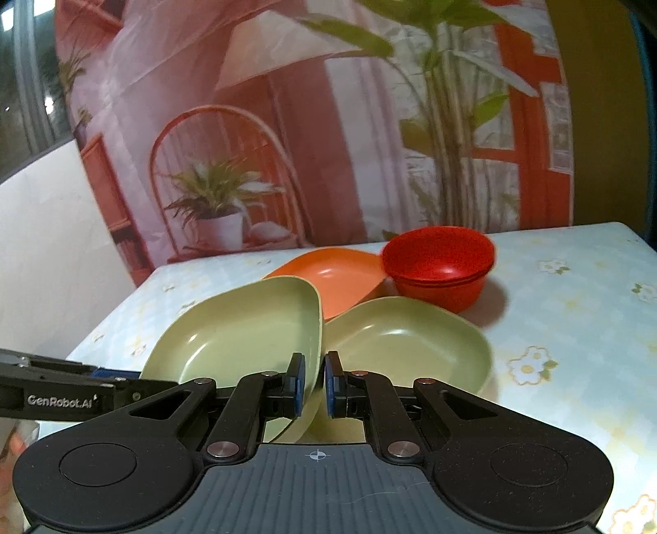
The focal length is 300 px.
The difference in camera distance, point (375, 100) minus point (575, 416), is 0.263 m.
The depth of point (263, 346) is 0.190 m.
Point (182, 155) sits 0.584 m from the camera.
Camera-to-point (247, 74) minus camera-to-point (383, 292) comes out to 0.107 m.
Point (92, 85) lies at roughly 0.508 m from the camera.
